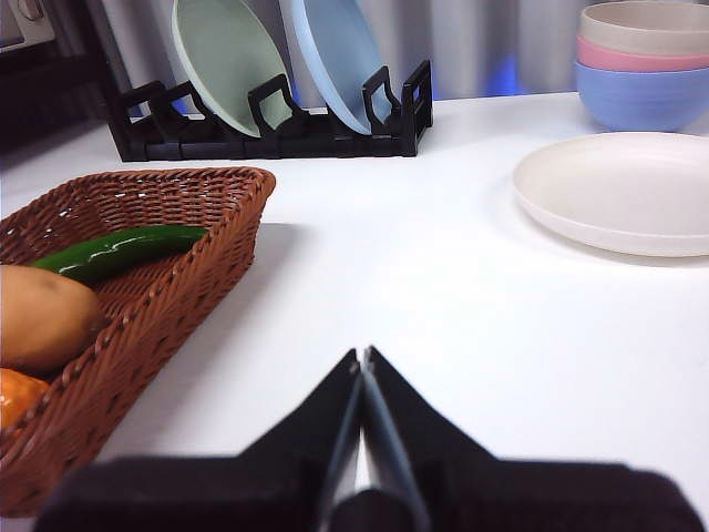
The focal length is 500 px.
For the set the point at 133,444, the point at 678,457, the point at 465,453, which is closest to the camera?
the point at 465,453

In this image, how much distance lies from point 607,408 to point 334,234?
10.02 inches

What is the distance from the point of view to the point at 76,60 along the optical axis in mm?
791

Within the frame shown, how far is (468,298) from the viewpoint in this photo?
0.328m

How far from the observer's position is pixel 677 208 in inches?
15.14

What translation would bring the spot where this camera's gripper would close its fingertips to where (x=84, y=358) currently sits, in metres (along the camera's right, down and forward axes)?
(-0.121, 0.011, 0.093)

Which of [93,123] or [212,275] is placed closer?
[212,275]

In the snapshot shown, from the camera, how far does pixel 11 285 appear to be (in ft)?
0.873

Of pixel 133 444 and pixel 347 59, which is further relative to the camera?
pixel 347 59

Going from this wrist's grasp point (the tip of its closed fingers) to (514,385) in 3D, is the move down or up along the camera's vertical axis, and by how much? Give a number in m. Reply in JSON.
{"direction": "down", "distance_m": 0.033}

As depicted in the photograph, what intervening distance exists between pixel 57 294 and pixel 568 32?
68.3 centimetres

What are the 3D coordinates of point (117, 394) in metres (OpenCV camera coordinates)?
(-0.125, 0.066, 0.257)

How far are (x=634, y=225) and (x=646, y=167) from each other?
10.4cm

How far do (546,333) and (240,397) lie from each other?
17.8 cm

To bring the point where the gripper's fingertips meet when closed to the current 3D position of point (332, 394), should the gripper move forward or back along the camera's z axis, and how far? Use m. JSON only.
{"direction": "back", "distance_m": 0.023}

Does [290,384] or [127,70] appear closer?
[290,384]

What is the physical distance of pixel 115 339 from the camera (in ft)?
0.748

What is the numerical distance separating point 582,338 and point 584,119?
406 mm

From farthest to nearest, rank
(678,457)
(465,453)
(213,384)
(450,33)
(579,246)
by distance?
1. (450,33)
2. (579,246)
3. (213,384)
4. (678,457)
5. (465,453)

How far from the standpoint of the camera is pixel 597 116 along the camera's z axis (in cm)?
52.5

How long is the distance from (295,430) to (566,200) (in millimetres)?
388

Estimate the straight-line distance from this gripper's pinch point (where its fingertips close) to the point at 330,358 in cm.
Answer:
17.4

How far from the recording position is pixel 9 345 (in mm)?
254

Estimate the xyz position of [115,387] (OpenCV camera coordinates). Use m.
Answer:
(-0.124, 0.062, 0.252)

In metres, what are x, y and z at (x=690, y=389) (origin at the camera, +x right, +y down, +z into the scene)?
(0.160, 0.061, 0.244)

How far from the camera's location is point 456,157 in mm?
547

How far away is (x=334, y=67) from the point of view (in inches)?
22.37
